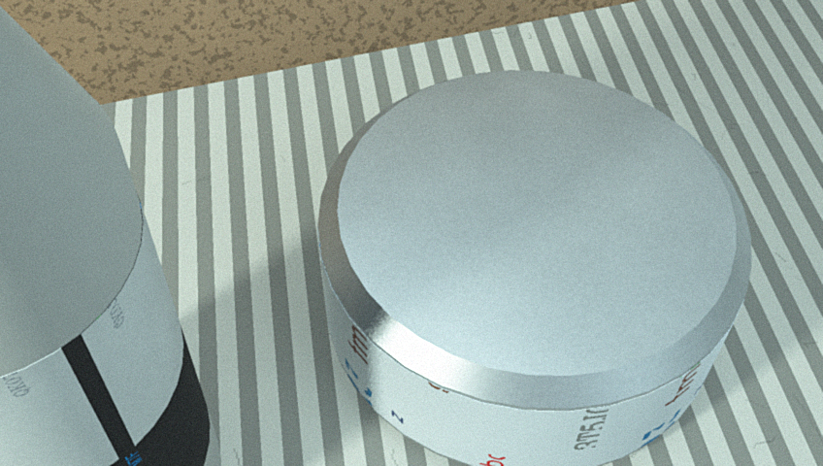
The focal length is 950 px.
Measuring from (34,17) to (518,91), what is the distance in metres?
0.116

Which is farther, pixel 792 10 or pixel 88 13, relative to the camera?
pixel 792 10

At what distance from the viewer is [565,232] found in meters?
0.180

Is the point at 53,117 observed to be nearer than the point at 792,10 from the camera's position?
Yes

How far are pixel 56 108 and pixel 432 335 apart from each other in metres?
0.079

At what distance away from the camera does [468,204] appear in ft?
0.602

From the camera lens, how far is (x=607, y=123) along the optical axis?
0.198 m

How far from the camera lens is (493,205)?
0.184 metres

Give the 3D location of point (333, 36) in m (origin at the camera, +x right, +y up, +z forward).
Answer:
(-0.021, 0.053, 0.256)

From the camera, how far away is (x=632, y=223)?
7.13 inches

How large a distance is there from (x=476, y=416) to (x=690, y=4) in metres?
0.166

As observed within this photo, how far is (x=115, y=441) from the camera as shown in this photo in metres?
0.138

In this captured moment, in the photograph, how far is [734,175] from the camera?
237 mm

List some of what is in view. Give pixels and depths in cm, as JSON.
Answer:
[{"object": "can", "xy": [529, 268], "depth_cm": 17.4}]

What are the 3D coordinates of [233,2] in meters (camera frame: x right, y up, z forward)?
(-0.045, 0.058, 0.238)

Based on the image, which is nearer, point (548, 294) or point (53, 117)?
point (53, 117)

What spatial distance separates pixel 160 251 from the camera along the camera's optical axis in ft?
0.720

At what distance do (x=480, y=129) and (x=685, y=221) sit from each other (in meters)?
0.045
